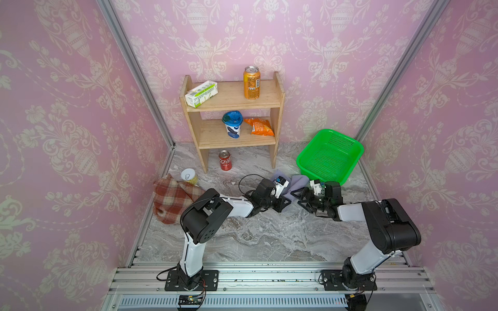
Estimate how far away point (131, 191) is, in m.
0.879
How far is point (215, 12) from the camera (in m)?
0.735
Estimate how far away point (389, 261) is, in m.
0.803
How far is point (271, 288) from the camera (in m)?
0.746
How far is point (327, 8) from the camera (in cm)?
72.0
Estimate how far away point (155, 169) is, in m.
1.099
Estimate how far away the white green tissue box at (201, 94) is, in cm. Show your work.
Edges: (185, 103), (217, 84)
Actual span ≈ 15.4 cm
Apparent span = √((217 − 185)² + (103 − 84)²) = 37 px
Focal length ≈ 190 px
Depth = focal length × actual span / apparent span = 190 × 15.4 / 37 = 79.1 cm
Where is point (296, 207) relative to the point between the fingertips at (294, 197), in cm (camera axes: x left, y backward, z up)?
-1.5, -1.0, -5.3
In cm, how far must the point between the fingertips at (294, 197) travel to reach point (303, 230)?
15.4
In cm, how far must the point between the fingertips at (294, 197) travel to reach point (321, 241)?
22.4
